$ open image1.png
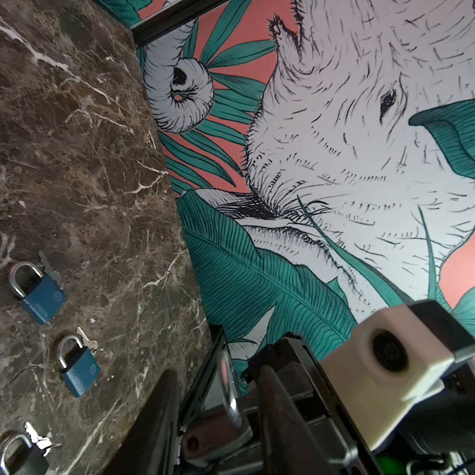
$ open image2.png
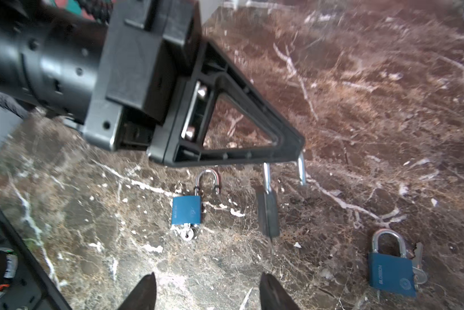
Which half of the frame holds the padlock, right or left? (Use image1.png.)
Left.
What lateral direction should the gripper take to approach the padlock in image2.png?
Right.
